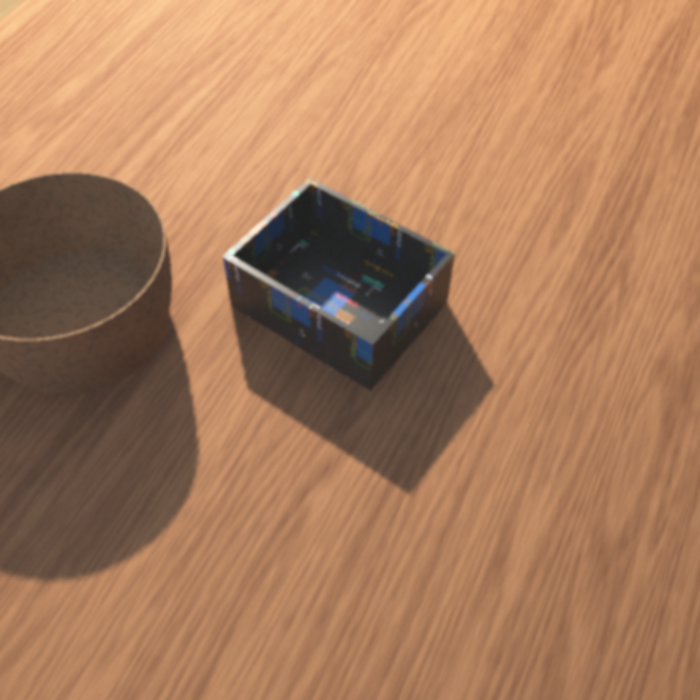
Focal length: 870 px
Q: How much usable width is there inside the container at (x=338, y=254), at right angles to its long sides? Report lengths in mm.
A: 73 millimeters
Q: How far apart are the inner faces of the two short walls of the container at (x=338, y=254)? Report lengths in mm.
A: 96 millimeters
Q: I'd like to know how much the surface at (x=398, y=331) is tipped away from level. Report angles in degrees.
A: 90°
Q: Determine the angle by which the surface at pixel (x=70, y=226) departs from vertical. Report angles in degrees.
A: 11°
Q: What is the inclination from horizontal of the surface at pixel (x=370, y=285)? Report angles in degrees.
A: 0°
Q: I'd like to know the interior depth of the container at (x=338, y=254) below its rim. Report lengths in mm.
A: 40 millimeters
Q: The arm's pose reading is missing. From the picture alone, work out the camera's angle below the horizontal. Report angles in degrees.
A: 54°
